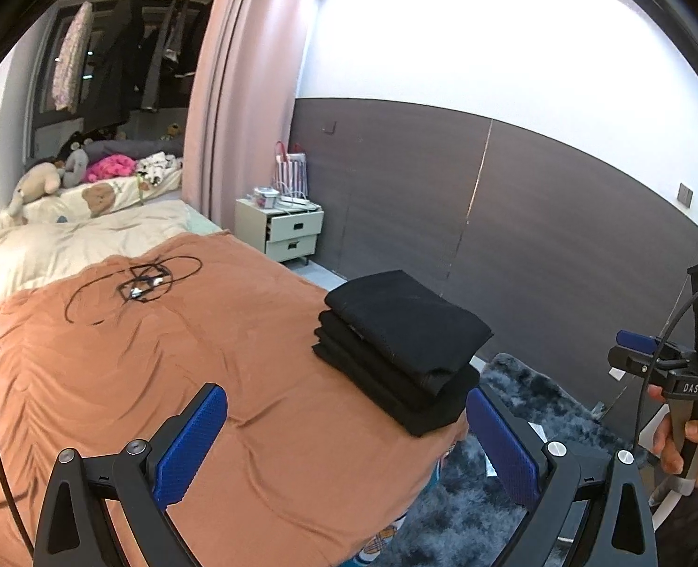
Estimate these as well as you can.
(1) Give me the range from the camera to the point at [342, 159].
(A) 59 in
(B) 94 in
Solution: (A)
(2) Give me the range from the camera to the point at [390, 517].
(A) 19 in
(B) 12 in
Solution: (B)
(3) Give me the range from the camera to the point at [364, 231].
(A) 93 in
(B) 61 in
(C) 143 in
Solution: (B)
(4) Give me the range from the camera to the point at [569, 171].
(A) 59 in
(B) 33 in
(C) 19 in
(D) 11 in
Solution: (B)
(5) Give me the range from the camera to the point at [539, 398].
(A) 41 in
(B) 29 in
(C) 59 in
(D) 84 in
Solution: (A)
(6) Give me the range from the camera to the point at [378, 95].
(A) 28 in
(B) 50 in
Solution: (B)
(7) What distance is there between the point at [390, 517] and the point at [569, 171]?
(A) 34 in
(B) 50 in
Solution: (B)
